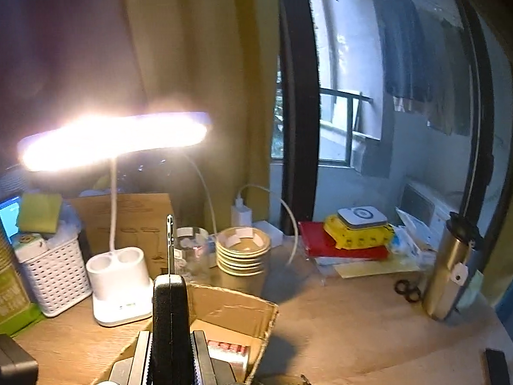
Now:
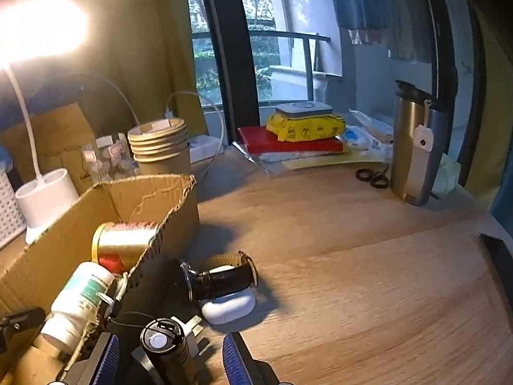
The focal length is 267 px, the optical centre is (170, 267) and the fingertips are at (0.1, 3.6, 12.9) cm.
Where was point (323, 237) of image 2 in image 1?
[363, 356]
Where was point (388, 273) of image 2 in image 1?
out of view
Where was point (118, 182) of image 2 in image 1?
[204, 287]
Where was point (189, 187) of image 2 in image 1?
[274, 317]
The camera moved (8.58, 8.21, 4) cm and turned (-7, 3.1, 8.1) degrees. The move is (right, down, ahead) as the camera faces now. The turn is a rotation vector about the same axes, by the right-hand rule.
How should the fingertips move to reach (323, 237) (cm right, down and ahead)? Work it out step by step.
Match in image 1: (363, 356)
Lens distortion: too large to triangulate
Estimated depth: about 25.8 cm
Right of the camera: about 16.9 cm
Down from the camera: about -3.4 cm
Offset = (right, down, depth) - fingertips = (16.9, -3.4, 25.8) - (0.1, 3.6, 12.9) = (16.8, -7.0, 12.9) cm
Is that point where the fingertips would close? no
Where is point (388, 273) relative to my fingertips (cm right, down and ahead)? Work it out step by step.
Match in image 1: out of view, so can't triangulate
Estimated depth: about 20.0 cm
Right of the camera: about 21.8 cm
Down from the camera: about 0.6 cm
Offset = (right, down, depth) - fingertips = (21.8, 0.6, 20.0) - (0.1, 3.6, 12.9) = (21.7, -3.0, 7.1) cm
Is that point where the fingertips would close? no
